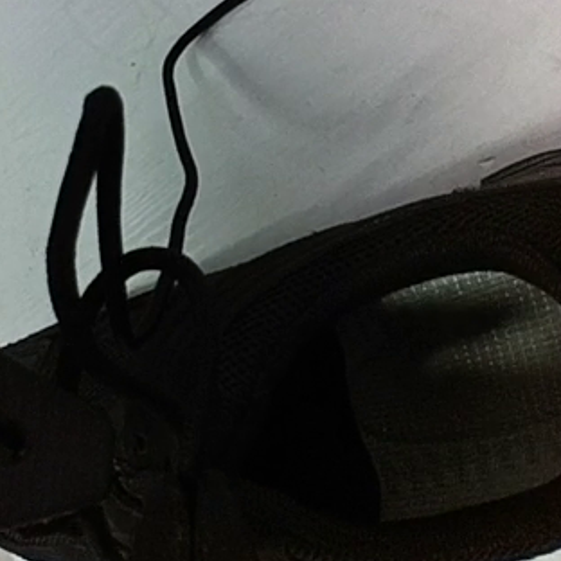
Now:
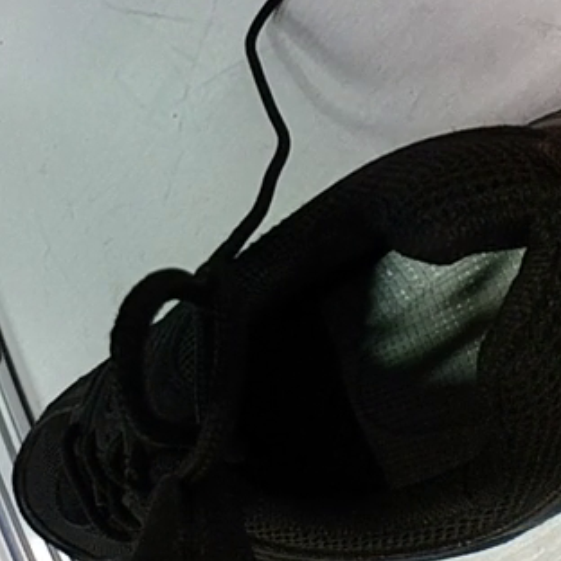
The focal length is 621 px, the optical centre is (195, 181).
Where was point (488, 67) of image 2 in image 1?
[496, 88]
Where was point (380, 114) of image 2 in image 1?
[376, 109]
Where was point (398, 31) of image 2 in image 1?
[408, 30]
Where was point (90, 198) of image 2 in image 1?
[14, 137]
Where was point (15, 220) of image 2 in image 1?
out of view
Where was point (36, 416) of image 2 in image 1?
out of view
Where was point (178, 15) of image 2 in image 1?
out of view
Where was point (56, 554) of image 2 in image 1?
out of view
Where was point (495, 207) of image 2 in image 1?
out of view
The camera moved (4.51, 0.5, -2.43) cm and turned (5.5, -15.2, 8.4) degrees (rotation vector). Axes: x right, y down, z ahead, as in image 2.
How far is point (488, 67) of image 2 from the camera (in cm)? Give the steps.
In image 1: (496, 88)
Lens distortion: too large to triangulate
Depth by eye ~ 17.8 cm
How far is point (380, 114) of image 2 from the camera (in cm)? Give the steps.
In image 1: (376, 109)
Lens distortion: too large to triangulate
Depth by eye ~ 20.4 cm
